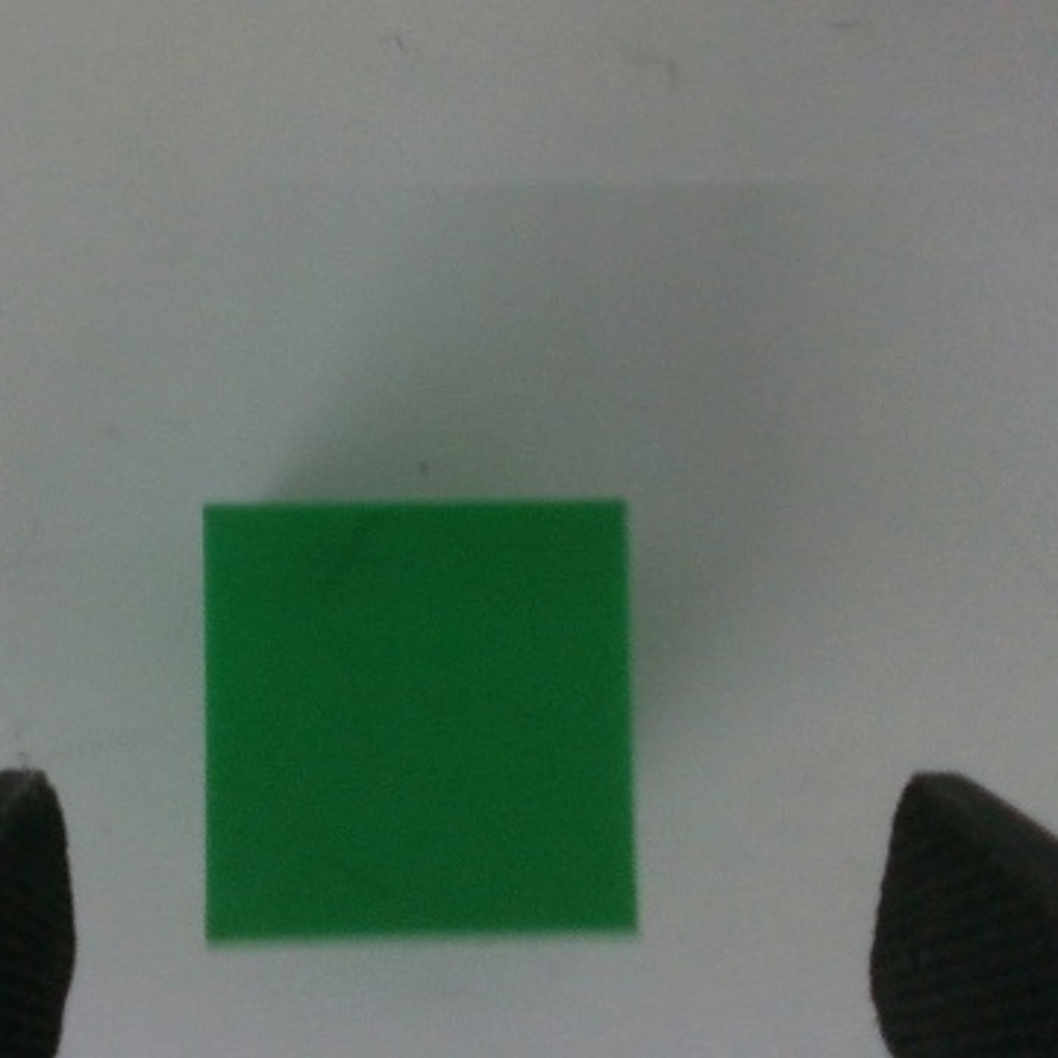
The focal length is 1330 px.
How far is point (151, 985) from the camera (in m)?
0.200
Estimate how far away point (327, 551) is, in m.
0.157
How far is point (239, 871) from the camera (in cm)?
15.3
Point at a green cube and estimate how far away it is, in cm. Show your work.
Position in the image: (415, 621)
Opposite edges: (411, 505), (421, 934)
Size in pixels = sqrt((421 - 411)**2 + (934 - 505)**2) = 429 px
Actual size ~ 5.0 cm
Distance = focal length * actual size / size in pixels = 1330 * 5.0 / 429 = 15.5 cm
